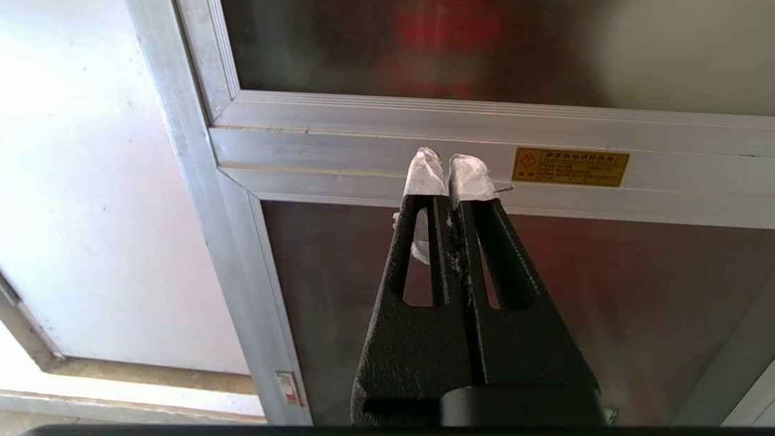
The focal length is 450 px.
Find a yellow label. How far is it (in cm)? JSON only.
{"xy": [544, 165], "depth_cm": 35.5}
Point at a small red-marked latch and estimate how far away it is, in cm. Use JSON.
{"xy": [286, 380], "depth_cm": 58.5}
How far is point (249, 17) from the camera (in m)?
0.335
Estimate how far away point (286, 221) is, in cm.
42.1
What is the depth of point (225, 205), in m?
0.422
